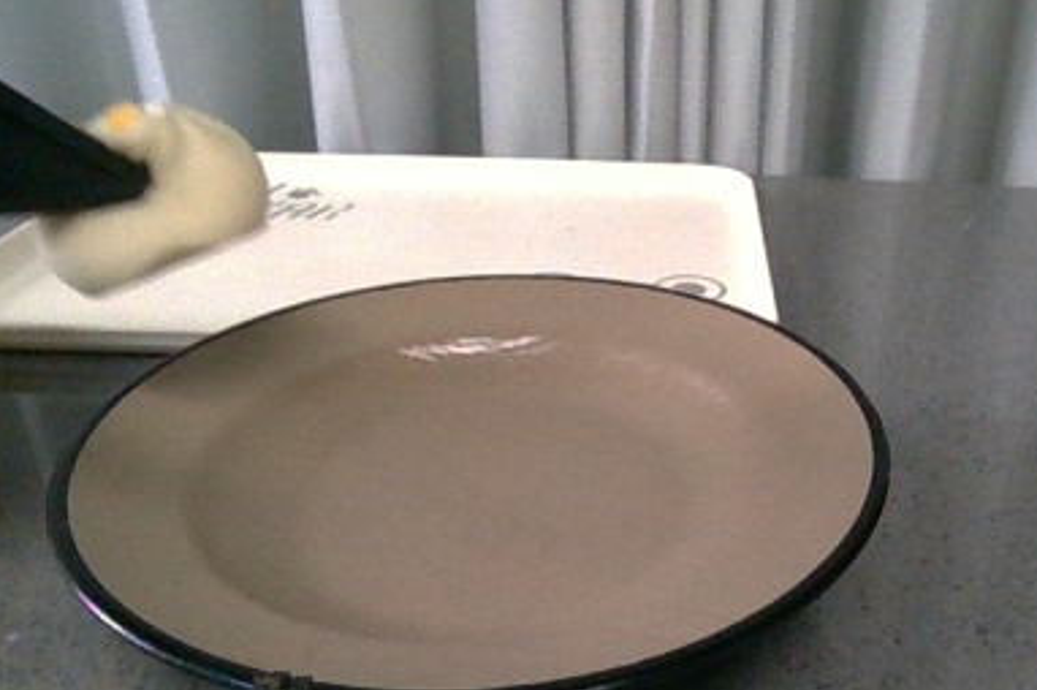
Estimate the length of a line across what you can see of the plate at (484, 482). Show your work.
True size ≈ 21.4 cm
Opposite edges: (49, 514), (889, 474)
Apparent size = √((889 - 49)² + (514 - 474)²) = 841 px
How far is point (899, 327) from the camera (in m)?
0.50
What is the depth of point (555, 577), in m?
0.31
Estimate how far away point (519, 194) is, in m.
0.66
